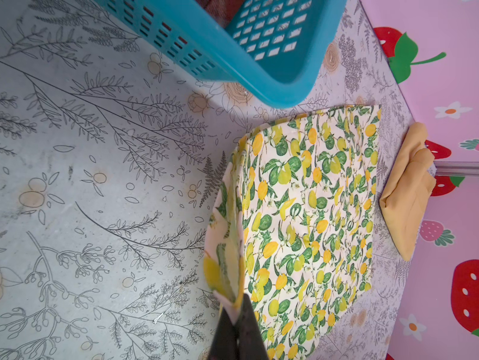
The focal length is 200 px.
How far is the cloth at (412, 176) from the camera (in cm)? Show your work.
True size ≈ 24.8 cm
Opposite edges: (392, 238), (427, 131)
Size in the image = √((427 − 392)² + (238 − 131)²) = 113 px
Distance = focal length × true size / size in the image = 200 × 24.8 / 113 = 43.9 cm
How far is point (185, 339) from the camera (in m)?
0.22
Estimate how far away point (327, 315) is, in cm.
35.4
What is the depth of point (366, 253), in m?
0.42
